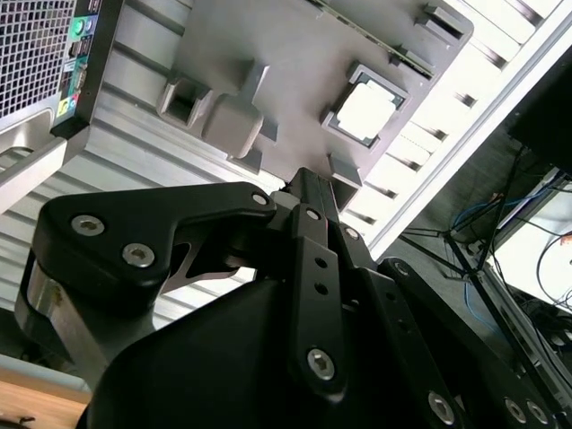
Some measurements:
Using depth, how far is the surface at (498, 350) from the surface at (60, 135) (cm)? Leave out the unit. 216.9
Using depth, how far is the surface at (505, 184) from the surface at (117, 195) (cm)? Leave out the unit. 152.6
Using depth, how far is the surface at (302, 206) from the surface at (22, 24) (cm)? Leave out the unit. 21.1
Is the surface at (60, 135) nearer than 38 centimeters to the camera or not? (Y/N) Y.
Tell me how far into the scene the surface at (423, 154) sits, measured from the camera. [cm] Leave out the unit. 37.0
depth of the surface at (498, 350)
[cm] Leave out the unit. 185.0
